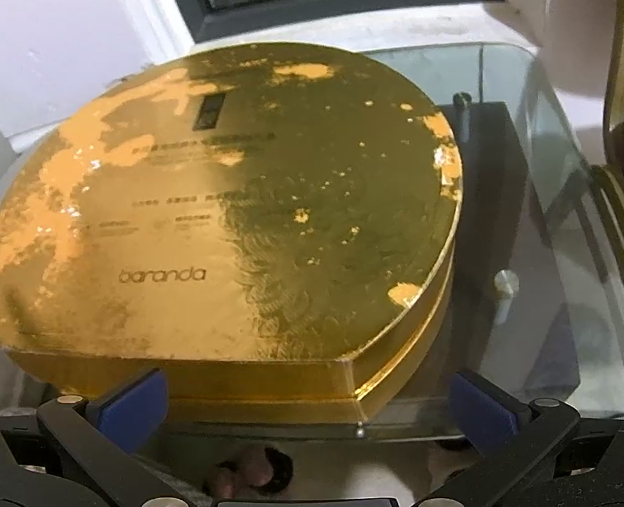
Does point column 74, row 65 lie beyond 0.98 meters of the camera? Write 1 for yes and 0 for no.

0

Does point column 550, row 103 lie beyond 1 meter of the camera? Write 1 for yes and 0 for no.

0

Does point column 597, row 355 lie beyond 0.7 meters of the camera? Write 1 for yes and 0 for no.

0

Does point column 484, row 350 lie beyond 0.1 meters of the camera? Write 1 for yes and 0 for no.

1

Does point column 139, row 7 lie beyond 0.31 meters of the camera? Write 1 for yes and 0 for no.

1

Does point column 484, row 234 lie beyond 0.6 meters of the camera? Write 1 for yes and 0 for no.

0

